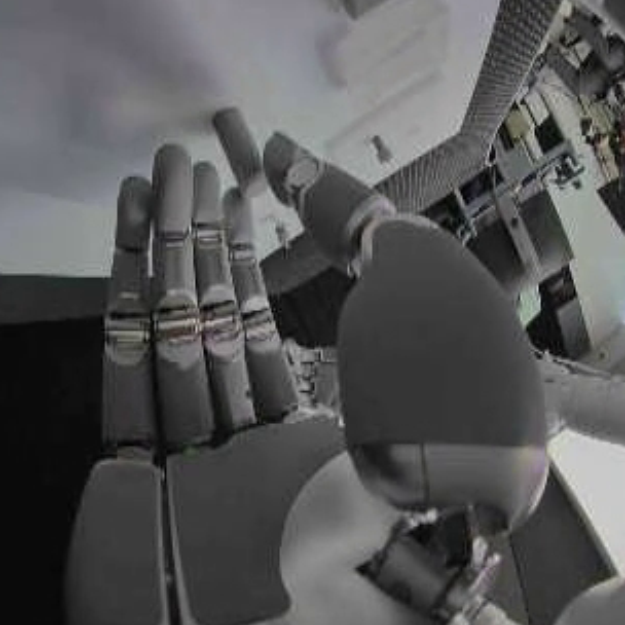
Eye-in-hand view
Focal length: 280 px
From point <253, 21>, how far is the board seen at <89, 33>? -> 7.0 cm
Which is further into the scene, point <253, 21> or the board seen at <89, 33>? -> point <253, 21>
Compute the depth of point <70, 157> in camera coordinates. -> 9.6 cm
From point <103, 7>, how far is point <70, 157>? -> 7.1 cm
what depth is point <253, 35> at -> 9.7 cm
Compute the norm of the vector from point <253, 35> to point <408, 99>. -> 14.9 cm
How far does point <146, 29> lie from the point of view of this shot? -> 6.8 cm
